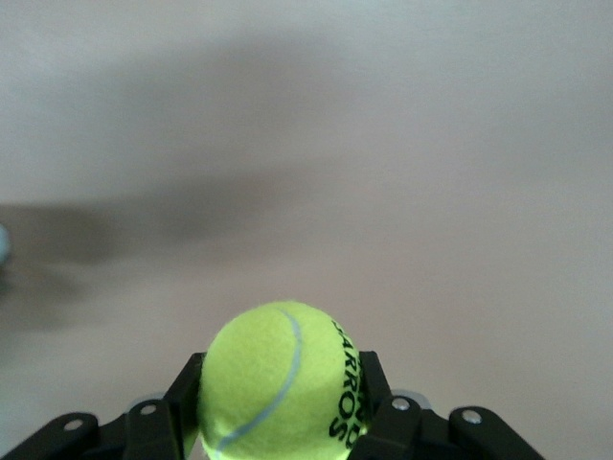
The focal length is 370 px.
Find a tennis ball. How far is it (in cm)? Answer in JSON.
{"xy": [280, 398], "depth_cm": 11.1}
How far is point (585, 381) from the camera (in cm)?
56.0
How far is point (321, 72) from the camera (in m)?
0.352
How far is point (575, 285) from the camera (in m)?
0.471
